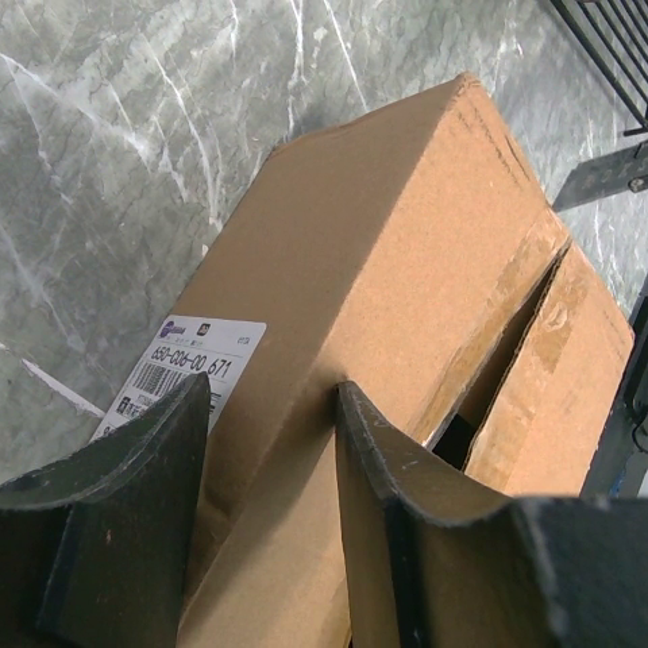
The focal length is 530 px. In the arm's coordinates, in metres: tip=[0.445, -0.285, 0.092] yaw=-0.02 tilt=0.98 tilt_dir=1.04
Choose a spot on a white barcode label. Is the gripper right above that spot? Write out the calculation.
White barcode label: pixel (191, 344)
Spot straight below the gripper: (268, 390)
Gap right in the image ≈ -0.002 m
Gap up in the image ≈ 0.009 m
Image right, in the arm's axes = (cos(yaw), sin(yaw)) = (cos(-0.02), sin(-0.02)) = (1.000, -0.020)
Image up, in the arm's axes = (-sin(yaw), cos(yaw)) = (0.020, 1.000)
Move = gap right · image right + gap up · image up = -0.002 · (1.000, -0.020) + 0.009 · (0.020, 1.000) = (-0.002, 0.009) m
Goal = tip + move = (0.445, -0.285) + (-0.002, 0.009) = (0.443, -0.276) m
Length of the move = √((-0.002)² + 0.009²) = 0.009 m
Lined up (within 0.02 m)? 0.009 < 0.02, so yes
